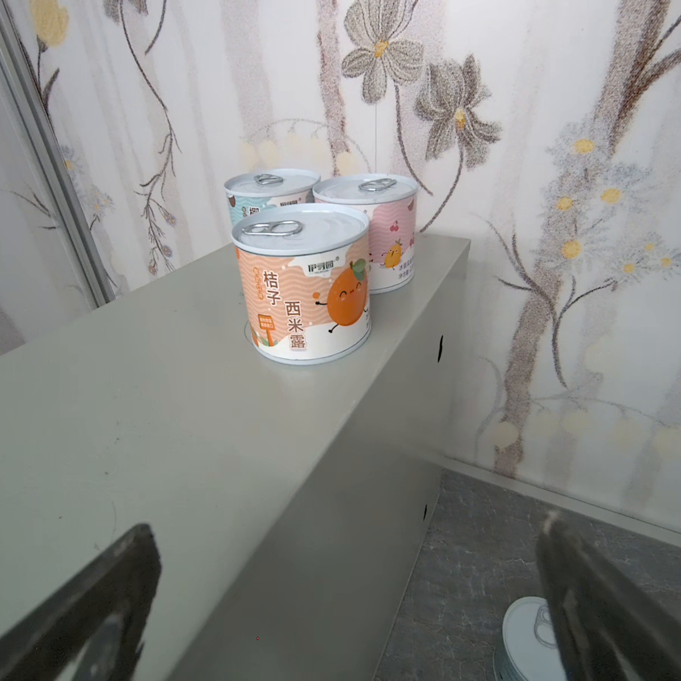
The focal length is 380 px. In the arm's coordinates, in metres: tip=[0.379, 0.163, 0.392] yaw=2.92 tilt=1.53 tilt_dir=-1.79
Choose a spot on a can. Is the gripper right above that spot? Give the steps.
Can: pixel (300, 247)
Spot straight below the gripper: (348, 623)
Offset right in the image ≈ -0.018 m
Offset up in the image ≈ 0.123 m
Image right, in the arm's axes = (cos(yaw), sin(yaw)) = (cos(2.92), sin(2.92)) = (-0.976, 0.220)
Image up, in the arm's axes = (-sin(yaw), cos(yaw)) = (-0.220, -0.976)
Move = offset right * image right + offset up * image up = -0.018 * (-0.976, 0.220) + 0.123 * (-0.220, -0.976) = (-0.009, -0.124) m
Target = tip + move = (0.379, 0.163) + (-0.009, -0.124) = (0.370, 0.039) m
Length of the move = sqrt((-0.009)^2 + (-0.124)^2) = 0.124 m
Lined up (within 0.02 m)? 0.124 >= 0.02, so no
